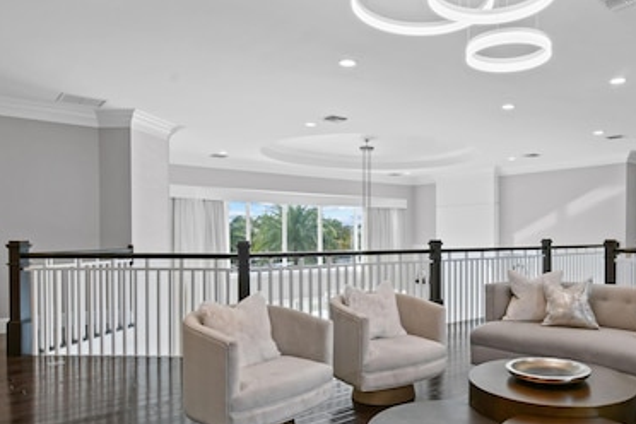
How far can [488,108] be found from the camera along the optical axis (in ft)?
20.9

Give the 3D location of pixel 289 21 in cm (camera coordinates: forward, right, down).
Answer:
(409, -17, -136)

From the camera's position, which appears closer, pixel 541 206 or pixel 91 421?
pixel 91 421

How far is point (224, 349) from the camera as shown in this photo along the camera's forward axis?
2747mm

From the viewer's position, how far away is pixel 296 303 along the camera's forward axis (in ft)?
19.1

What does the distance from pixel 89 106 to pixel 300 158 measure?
451 cm

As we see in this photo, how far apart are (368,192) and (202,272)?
801cm

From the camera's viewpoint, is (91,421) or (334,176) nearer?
(91,421)

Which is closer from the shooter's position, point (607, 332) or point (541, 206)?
point (607, 332)

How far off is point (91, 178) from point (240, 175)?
4.23 meters

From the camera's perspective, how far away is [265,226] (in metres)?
11.8

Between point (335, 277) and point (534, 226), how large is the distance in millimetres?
7005

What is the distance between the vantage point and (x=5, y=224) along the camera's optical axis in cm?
681

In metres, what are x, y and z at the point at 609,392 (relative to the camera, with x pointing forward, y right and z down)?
(2.27, 1.34, 0.83)

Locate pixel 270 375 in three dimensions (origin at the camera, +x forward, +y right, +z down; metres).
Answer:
(2.98, -0.25, 0.90)

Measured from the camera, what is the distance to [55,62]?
17.4 ft

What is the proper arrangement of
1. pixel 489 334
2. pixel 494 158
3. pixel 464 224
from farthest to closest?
pixel 464 224
pixel 494 158
pixel 489 334

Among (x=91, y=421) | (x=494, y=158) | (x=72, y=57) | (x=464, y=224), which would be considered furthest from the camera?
(x=464, y=224)

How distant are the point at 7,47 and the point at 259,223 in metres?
7.05

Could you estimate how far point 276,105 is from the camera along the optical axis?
6.49 metres

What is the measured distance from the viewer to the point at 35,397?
4.04 m

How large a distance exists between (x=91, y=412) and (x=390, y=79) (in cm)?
379

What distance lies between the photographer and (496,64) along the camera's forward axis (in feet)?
11.1
